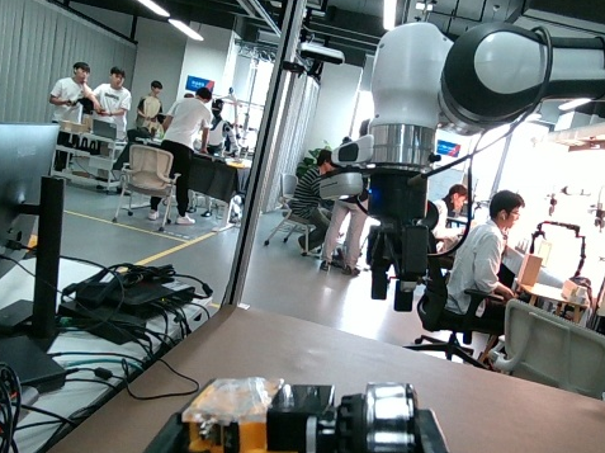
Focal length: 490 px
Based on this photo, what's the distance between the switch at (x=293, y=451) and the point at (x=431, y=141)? Approx. 532mm.
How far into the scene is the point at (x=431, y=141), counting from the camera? Approx. 608mm.
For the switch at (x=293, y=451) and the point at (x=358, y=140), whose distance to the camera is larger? The point at (x=358, y=140).
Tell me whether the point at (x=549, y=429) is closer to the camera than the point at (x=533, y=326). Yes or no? Yes.
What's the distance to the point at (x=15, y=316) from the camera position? Approx. 1114mm.
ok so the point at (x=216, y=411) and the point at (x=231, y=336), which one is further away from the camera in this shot The point at (x=231, y=336).
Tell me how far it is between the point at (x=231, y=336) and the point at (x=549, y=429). Approx. 808mm.
